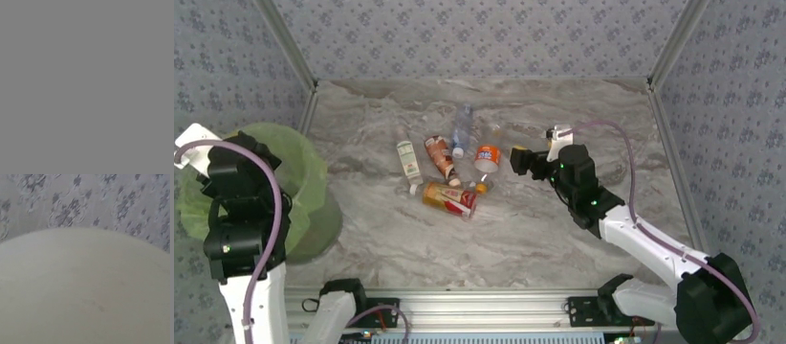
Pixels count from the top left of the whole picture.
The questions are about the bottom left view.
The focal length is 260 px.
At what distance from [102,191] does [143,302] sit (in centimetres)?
30.1

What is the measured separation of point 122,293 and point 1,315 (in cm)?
3.0

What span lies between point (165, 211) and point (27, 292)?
19.37 inches

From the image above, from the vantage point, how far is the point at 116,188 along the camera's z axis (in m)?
0.366

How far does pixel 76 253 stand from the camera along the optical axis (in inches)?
2.90

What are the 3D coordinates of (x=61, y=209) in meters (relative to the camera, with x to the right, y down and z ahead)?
(-0.029, -0.059, 0.317)

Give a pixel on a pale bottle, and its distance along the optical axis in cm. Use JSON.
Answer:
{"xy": [78, 332], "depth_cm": 5.8}

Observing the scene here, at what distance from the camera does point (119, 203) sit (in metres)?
0.394

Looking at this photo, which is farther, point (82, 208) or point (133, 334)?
point (82, 208)

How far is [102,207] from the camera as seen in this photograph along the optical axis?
0.370 meters

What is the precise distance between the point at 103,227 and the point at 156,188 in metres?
0.115

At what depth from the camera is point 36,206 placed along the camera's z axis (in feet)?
0.943

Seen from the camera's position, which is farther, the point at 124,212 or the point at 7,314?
the point at 124,212

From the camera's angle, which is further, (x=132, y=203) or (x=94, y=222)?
(x=132, y=203)

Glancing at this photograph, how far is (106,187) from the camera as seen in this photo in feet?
1.155

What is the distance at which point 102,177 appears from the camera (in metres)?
0.334

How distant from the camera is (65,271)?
0.069 m

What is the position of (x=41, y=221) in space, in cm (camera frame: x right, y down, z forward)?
(-5.1, -4.4, 30.6)
